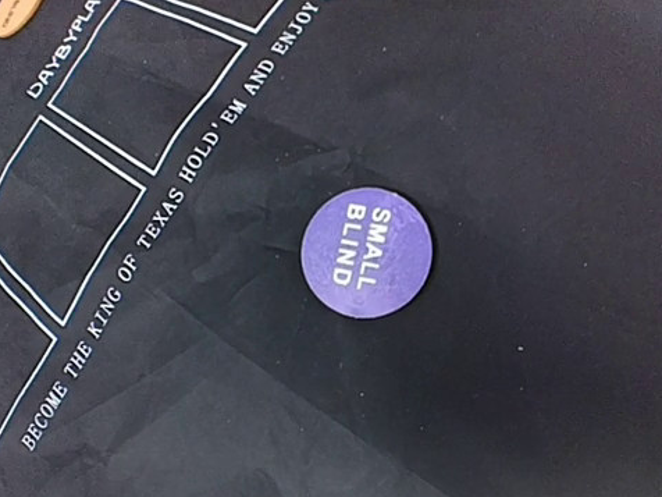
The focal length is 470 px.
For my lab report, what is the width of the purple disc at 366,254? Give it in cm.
4.7cm.
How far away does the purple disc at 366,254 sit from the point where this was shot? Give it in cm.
16.7cm.
